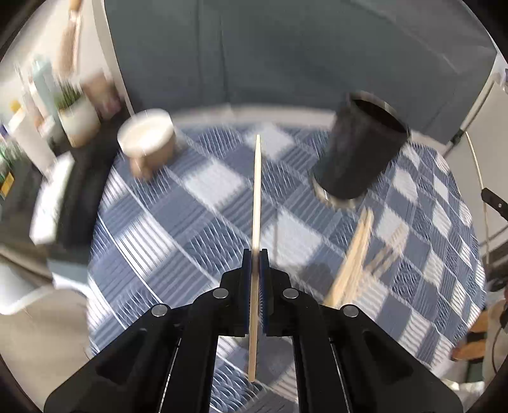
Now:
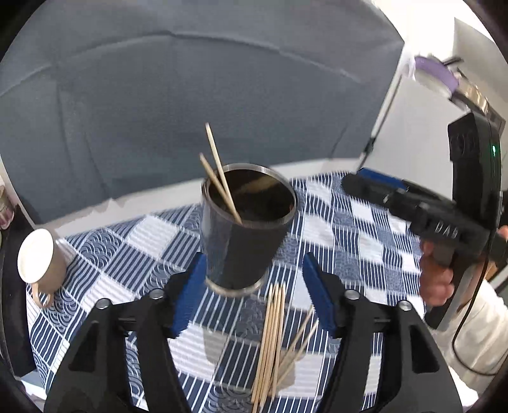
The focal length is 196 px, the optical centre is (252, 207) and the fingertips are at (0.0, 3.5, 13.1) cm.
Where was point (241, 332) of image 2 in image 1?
[332, 236]
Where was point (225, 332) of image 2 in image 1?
[318, 232]
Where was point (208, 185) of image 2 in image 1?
[350, 98]
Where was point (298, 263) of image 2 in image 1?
[387, 201]
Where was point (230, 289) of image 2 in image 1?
[333, 196]
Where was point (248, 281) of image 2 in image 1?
[350, 194]
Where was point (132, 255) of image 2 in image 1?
[247, 154]
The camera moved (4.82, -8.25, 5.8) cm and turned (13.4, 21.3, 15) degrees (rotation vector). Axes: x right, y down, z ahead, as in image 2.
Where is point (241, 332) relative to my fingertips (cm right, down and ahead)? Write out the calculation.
Same point in image 1: (332, 236)
Lens distortion: too large to triangulate
Depth ≈ 23.6 cm
Right of the camera ≈ -1.6 cm
Down from the camera ≈ 17.7 cm
From the fingertips = (right, down, depth) - fingertips = (-1.6, 17.7, 23.6) - (0.0, 3.5, 13.1) = (-1.6, 14.2, 10.5) cm
Between the fingers? no
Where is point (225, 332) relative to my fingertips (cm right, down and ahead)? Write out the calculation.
Same point in image 1: (318, 232)
Lens distortion: too large to triangulate
Depth ≈ 23.1 cm
Right of the camera ≈ -3.8 cm
Down from the camera ≈ 17.6 cm
From the fingertips = (right, down, depth) - fingertips = (-3.8, 17.6, 23.1) - (0.0, 3.5, 13.1) = (-3.8, 14.1, 10.0) cm
Between the fingers? no
